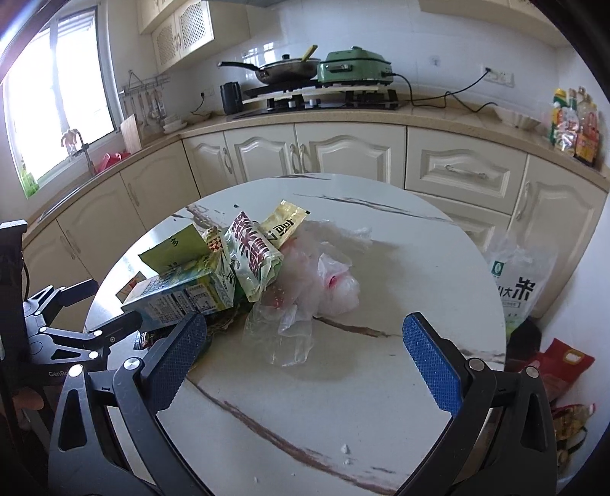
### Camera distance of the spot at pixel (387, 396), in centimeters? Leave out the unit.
14.2

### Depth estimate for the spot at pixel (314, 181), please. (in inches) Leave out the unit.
17.4

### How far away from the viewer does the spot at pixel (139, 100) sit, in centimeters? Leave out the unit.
119.8

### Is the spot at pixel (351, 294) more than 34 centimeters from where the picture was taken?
No.

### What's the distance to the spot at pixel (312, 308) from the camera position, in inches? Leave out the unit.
7.7

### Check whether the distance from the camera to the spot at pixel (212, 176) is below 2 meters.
Yes.

